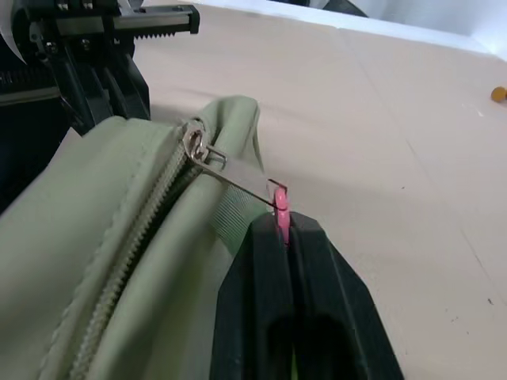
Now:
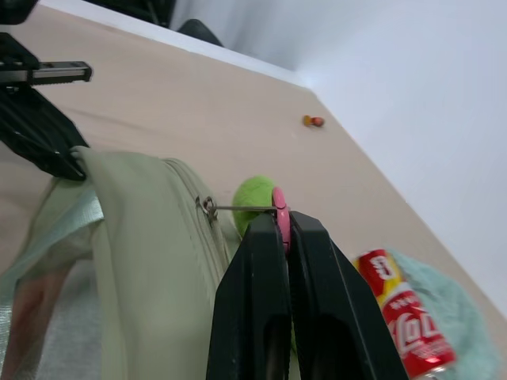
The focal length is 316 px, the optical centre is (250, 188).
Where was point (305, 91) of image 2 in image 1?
[489, 58]
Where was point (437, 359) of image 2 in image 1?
out of view
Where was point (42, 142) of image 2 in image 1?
moved
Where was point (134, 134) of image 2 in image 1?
[276, 118]
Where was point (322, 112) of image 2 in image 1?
out of view
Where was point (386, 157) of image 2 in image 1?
out of view
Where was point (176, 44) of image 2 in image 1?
[320, 21]
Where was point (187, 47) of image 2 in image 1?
[332, 22]
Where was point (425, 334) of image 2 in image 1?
out of view
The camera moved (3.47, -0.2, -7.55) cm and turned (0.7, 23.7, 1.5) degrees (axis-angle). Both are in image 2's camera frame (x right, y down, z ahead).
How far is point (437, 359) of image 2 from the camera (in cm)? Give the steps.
Same point in image 1: out of view, so can't triangulate
Depth by eye ≈ 31.7 cm
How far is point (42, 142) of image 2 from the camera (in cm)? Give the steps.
Same point in image 1: it moved, so can't triangulate
Depth by eye ≈ 18.7 cm
